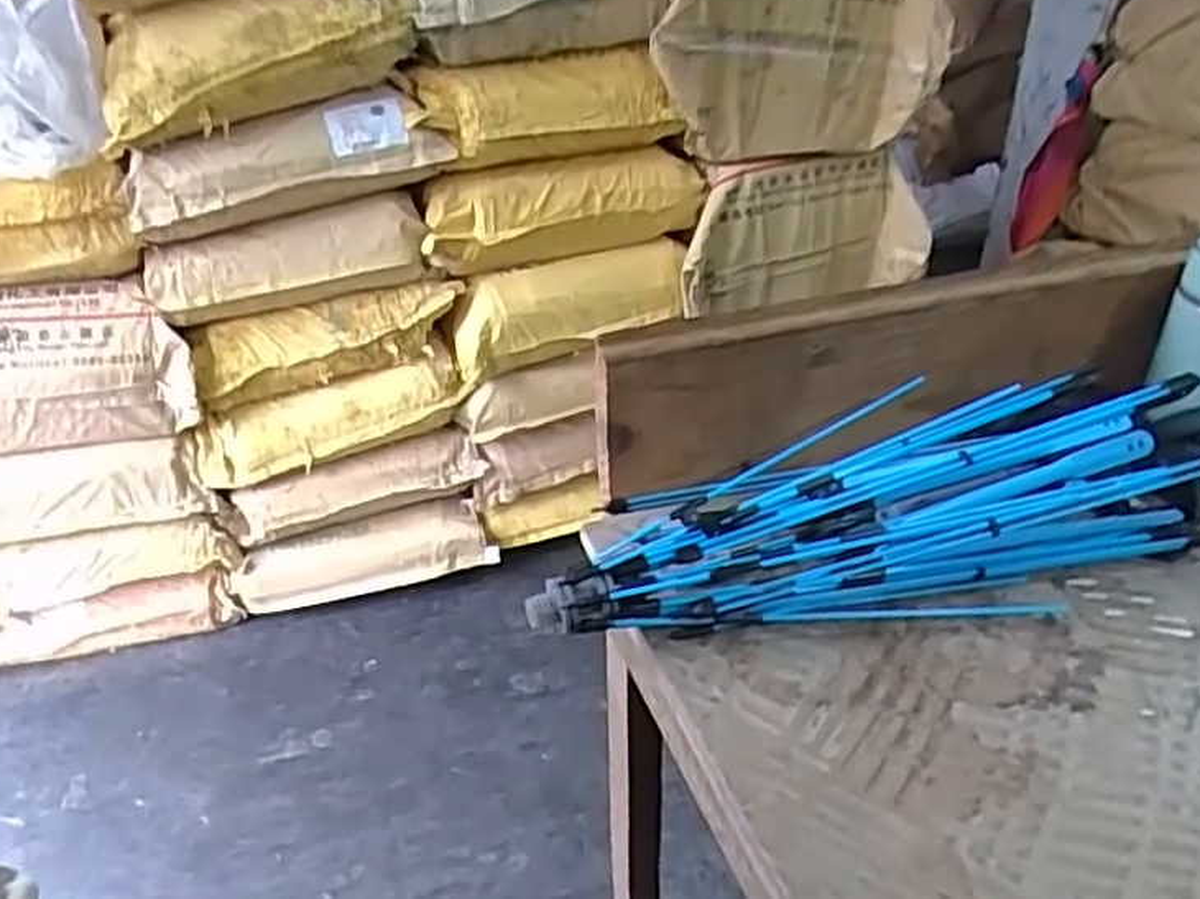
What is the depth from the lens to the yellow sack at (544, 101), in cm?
131.0
